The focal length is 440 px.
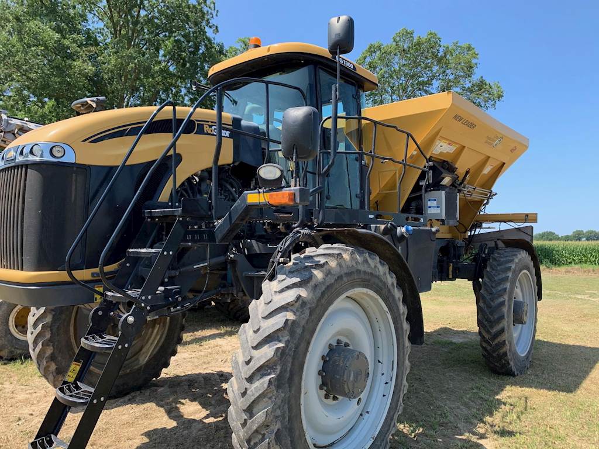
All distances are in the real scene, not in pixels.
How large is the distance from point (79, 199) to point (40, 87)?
1299 cm

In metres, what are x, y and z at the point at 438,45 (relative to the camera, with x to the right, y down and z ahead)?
(8.05, -10.35, 25.38)

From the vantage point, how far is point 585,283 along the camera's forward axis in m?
17.4

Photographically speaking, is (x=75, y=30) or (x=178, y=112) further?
(x=75, y=30)

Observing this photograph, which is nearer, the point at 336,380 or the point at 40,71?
the point at 336,380

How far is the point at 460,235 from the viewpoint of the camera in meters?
6.71

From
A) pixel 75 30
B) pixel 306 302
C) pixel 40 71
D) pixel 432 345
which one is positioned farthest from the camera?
pixel 75 30

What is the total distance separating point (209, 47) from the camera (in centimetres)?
1670

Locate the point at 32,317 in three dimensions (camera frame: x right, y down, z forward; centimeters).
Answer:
(-232, 81, 380)

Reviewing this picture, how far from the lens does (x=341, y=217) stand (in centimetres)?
367

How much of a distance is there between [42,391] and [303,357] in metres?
3.39

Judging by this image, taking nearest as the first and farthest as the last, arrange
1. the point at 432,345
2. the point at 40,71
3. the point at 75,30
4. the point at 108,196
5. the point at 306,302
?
the point at 306,302 < the point at 108,196 < the point at 432,345 < the point at 40,71 < the point at 75,30

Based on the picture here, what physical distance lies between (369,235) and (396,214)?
1282 millimetres

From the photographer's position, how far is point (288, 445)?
2.32 metres

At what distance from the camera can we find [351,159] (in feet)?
14.4

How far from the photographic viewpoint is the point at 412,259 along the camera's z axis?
425 centimetres

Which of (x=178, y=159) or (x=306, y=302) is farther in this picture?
(x=178, y=159)

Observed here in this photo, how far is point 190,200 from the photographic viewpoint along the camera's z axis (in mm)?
3041

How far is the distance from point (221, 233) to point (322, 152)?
125 cm

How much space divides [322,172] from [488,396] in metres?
2.97

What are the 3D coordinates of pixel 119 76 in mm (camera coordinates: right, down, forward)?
(-5870, -4839, 14297)

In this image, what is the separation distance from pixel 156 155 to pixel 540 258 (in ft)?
95.9

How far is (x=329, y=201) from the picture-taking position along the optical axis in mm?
4051
